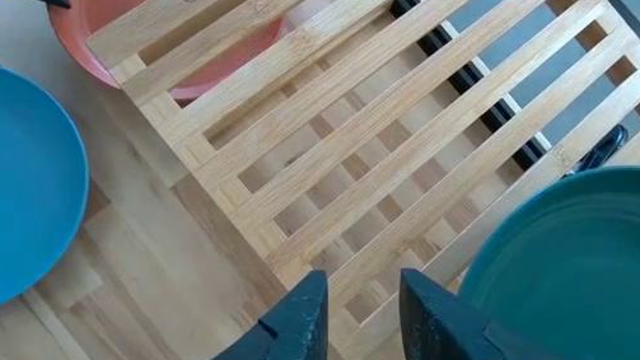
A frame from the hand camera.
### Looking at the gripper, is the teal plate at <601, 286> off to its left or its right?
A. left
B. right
B

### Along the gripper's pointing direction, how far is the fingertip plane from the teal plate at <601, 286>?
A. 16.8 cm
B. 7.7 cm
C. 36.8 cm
B

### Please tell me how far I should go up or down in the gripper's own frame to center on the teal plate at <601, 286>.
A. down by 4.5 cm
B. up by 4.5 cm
A

